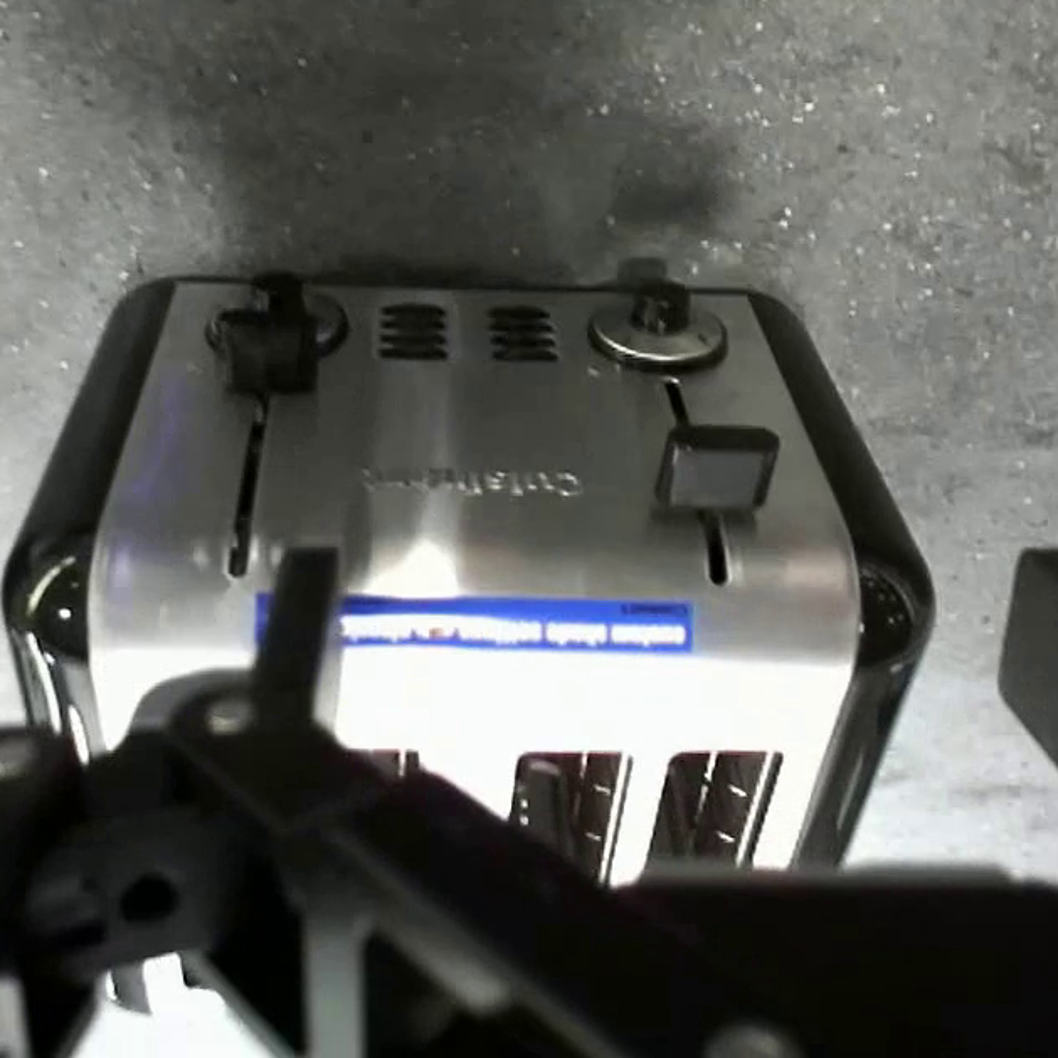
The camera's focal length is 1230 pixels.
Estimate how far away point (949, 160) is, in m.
0.474
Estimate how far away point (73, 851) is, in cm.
10.6
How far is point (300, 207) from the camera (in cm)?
47.1
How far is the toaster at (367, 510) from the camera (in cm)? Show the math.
Actual span: about 27.2 cm
Endpoints: (61, 437), (926, 644)
Span in pixels = sqrt((926 - 61)^2 + (644 - 437)^2) = 889 px
Depth = focal length * actual span / span in pixels = 1230 * 27.2 / 889 = 37.6 cm
